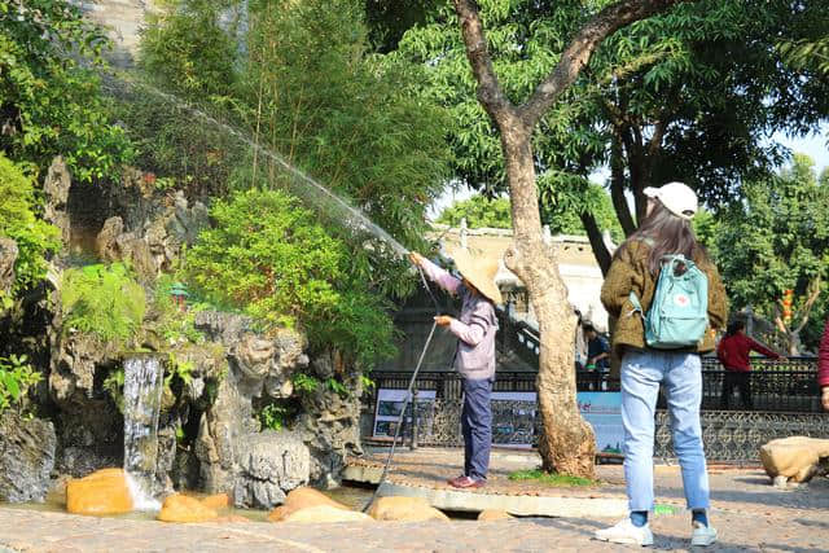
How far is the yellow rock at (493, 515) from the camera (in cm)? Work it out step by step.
Endpoints: (477, 518), (511, 515)
Actual size ~ 31.4 cm
Size in the image = sqrt((511 - 477)**2 + (518 - 515)**2) = 34 px
Focal length ~ 1190 px
Depth = focal length * actual size / size in the image = 1190 * 31.4 / 34 = 1099.0 cm
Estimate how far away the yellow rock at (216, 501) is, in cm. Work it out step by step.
Endpoints: (200, 502), (230, 498)
Actual size ~ 34.2 cm
Size in the image = sqrt((230 - 200)**2 + (502 - 498)**2) = 30 px
Depth = focal length * actual size / size in the image = 1190 * 34.2 / 30 = 1356.6 cm
